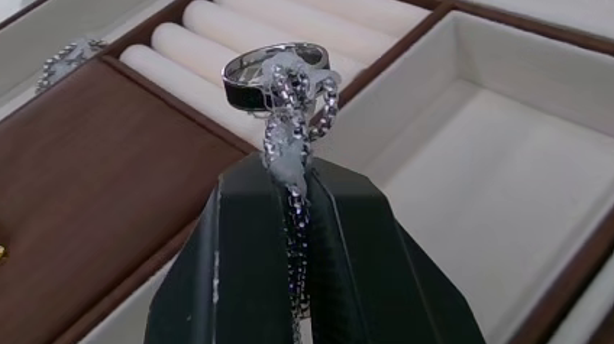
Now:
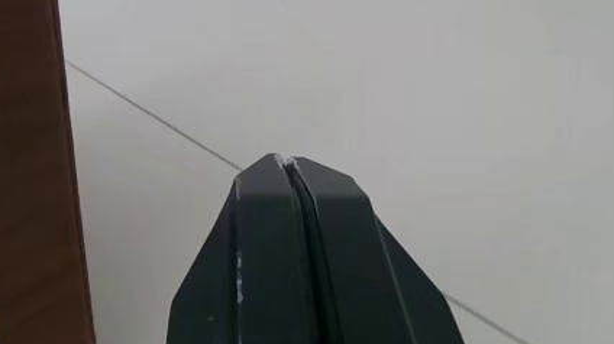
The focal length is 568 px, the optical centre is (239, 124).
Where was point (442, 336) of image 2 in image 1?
on the gripper
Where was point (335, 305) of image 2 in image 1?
on the gripper
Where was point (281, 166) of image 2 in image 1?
on the gripper
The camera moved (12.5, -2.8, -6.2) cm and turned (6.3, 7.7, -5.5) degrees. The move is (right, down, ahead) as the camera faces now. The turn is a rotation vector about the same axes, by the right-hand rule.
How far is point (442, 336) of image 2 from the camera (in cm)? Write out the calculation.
Match in image 1: it moves with the camera, so can't triangulate
Estimated depth ≈ 6.2 cm
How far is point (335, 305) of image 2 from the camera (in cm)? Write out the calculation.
Match in image 1: it moves with the camera, so can't triangulate
Estimated depth ≈ 6.1 cm
